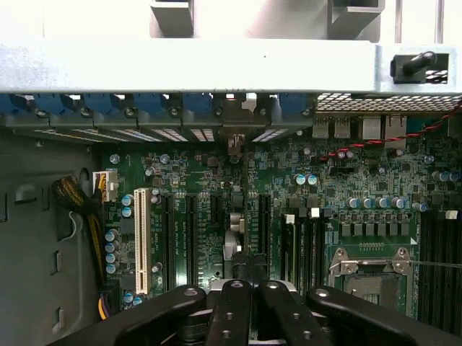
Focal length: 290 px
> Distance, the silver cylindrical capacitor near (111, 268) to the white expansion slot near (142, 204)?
About 62 mm apart.
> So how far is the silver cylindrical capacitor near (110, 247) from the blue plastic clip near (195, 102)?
About 169 mm.
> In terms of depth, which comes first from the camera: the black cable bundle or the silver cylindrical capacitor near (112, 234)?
Looks like the black cable bundle.
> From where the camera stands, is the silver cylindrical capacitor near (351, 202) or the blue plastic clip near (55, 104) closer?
The blue plastic clip is nearer.
